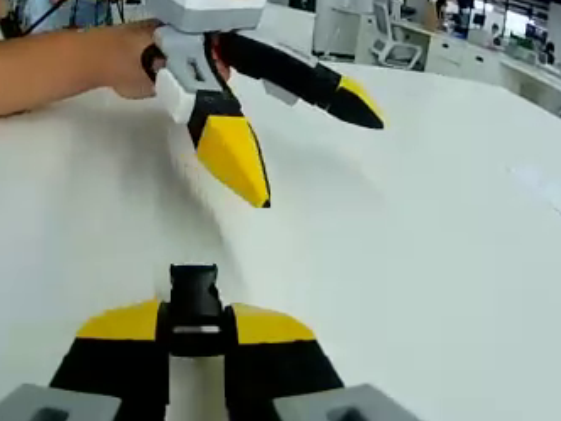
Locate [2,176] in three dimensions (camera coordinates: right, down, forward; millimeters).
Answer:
(-192, -17, 193)

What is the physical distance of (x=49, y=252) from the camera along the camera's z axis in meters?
0.15

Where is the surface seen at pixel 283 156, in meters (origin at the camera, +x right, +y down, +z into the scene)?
(0.002, -0.043, 0.287)

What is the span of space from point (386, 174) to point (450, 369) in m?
0.18

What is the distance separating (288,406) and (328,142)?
281 mm

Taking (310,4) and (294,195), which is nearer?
(294,195)

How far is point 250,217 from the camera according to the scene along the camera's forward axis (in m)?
0.21

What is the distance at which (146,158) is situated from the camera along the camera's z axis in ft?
0.82

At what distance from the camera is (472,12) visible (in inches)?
176.30

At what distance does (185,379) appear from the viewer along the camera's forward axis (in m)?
0.12

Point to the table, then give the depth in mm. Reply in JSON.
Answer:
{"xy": [468, 289], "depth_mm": 186}

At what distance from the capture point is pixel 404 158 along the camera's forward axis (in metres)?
0.32

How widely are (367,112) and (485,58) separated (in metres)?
2.51

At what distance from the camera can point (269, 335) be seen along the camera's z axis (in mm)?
97

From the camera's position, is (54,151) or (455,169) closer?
(54,151)

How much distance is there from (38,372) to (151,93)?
0.777ft

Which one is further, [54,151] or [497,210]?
[497,210]

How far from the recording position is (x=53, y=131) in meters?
0.26
